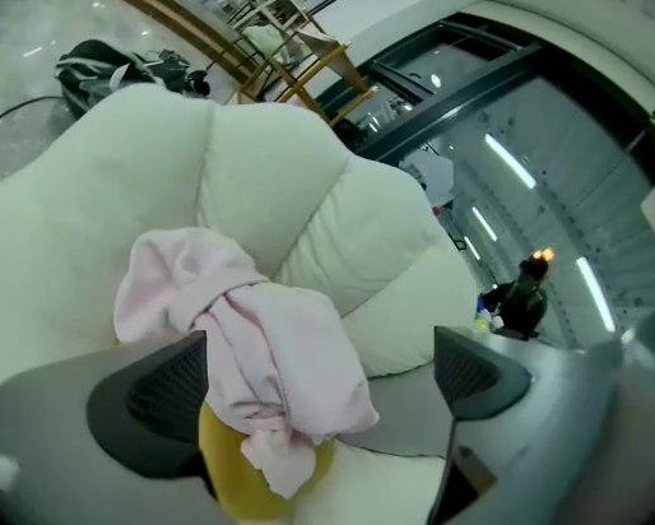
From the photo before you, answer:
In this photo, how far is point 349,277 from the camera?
32.5 cm

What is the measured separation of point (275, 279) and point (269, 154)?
215mm

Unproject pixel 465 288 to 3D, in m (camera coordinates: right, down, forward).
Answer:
(0.281, 0.059, 0.342)

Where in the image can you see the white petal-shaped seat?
(80, 224)

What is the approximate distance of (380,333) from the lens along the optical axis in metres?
0.33

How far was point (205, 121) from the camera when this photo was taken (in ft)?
0.63

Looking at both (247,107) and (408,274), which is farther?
(408,274)

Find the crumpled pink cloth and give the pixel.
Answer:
(265, 326)

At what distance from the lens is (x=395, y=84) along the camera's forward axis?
3.247 ft

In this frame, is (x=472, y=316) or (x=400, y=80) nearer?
(x=472, y=316)

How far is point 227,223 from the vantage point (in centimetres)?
25.9

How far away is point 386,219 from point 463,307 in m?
0.24

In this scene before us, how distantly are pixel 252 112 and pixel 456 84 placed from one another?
119.3 centimetres

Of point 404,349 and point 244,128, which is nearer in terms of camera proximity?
point 244,128

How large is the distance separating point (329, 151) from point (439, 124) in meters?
1.05

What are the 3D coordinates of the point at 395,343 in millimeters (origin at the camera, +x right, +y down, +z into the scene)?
(120, 146, 323)

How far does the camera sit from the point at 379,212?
31.8cm

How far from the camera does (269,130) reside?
0.781 ft

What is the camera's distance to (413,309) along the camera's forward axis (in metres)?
0.33
